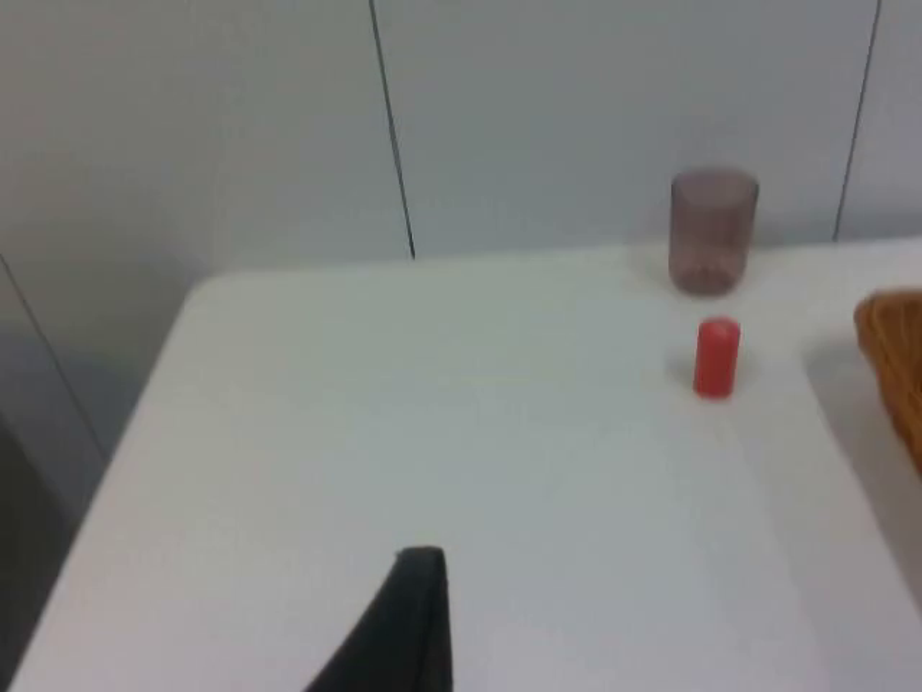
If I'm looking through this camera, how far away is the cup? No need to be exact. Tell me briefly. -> The cup sits about 74 cm away.
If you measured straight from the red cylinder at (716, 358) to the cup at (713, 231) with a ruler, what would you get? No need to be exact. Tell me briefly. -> Best guess: 14 cm.
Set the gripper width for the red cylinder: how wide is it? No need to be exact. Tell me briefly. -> Somewhere near 3 cm.
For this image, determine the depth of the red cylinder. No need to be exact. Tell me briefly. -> Approximately 65 cm.
